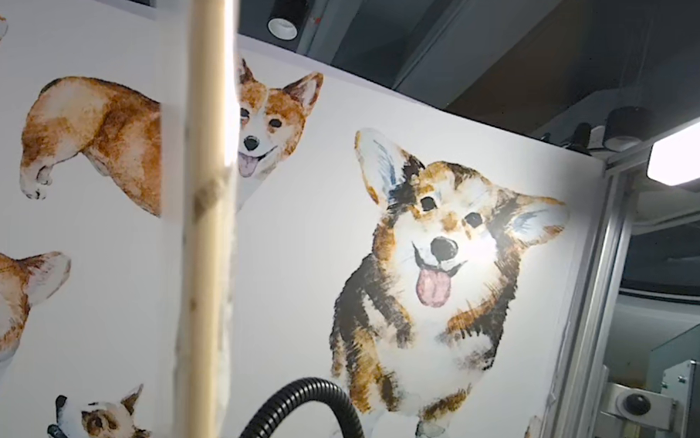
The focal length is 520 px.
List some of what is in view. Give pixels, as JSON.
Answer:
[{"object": "chopsticks", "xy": [210, 208]}]

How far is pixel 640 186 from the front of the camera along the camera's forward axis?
0.792 metres

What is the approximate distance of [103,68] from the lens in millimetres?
690

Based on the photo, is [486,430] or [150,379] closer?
[150,379]

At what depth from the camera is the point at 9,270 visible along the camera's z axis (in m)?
0.597

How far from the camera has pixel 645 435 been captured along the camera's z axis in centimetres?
75.7

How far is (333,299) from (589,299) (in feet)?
1.012

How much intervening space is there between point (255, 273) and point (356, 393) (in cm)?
19.3

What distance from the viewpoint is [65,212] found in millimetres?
635

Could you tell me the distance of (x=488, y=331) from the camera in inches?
29.30

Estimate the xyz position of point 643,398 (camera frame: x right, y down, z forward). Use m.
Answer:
(0.315, 0.197, 0.710)

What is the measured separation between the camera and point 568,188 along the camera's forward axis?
81.3cm

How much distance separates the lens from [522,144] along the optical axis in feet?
2.674

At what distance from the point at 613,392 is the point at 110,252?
638 millimetres

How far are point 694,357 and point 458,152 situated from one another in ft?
1.094

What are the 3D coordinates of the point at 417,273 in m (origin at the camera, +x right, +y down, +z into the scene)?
(0.078, 0.069, 0.740)

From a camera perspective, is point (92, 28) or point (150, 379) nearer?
point (150, 379)
